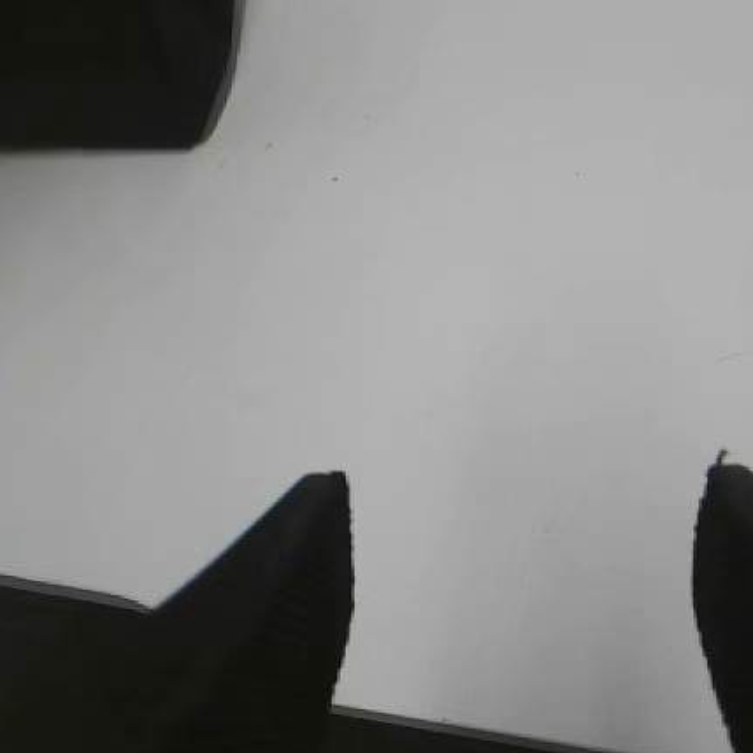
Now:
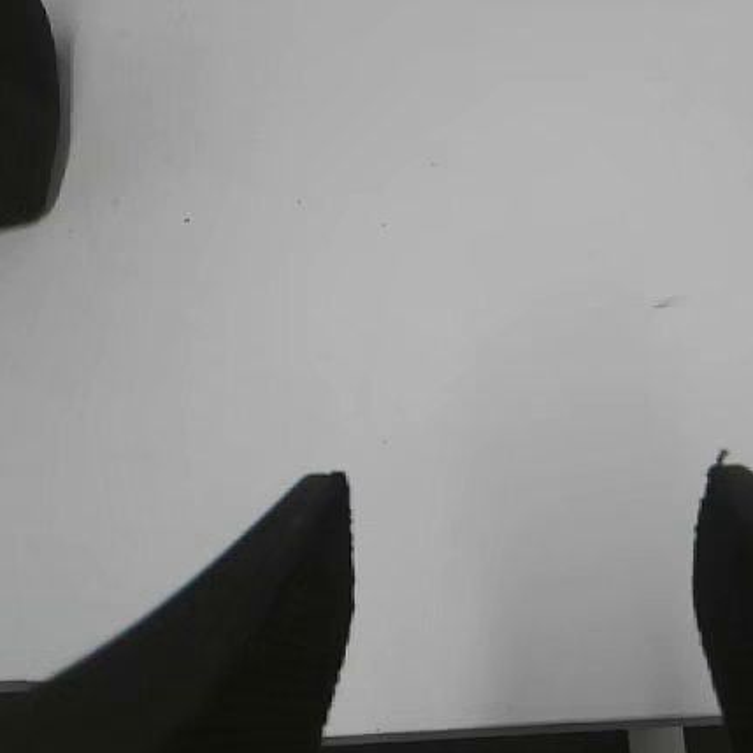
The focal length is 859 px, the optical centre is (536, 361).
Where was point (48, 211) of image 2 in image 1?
[203, 142]
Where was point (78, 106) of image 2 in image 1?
[246, 44]
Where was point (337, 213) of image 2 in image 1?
[480, 200]
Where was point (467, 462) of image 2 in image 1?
[572, 469]
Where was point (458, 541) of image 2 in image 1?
[554, 545]
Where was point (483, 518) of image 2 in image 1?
[580, 528]
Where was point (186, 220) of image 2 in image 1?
[335, 177]
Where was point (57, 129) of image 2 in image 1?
[225, 63]
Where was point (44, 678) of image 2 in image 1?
[136, 592]
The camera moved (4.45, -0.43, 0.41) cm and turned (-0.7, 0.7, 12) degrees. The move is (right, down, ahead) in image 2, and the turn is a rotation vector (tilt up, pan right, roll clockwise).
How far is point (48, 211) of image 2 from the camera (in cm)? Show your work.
Same point in image 1: (203, 142)
Lens distortion: small
With the camera's turn undone = (203, 142) rotated by (0.7, -0.7, -12) degrees = (150, 206)
Parallax in x = 150 − 48 = 102 px
Pixels from centre = 150 − 536 = -386 px
Depth = (focal length × move right − pixels from centre × move ahead) / parallax = (859 × 4.45 − (-386) × 0.41) / 102 = (3822.55 − (-158.26)) / 102 = 3980.81 / 102 = 39.0 cm
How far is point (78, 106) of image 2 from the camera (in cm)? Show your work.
Same point in image 1: (246, 44)
Lens distortion: small
With the camera's turn undone = (246, 44) rotated by (0.7, -0.7, -12) degrees = (172, 100)
Parallax in x = 172 − 78 = 94 px
Pixels from centre = 172 − 536 = -364 px
Depth = (focal length × move right − pixels from centre × move ahead) / parallax = (859 × 4.45 − (-364) × 0.41) / 94 = (3822.55 − (-149.24)) / 94 = 3971.79 / 94 = 42.3 cm
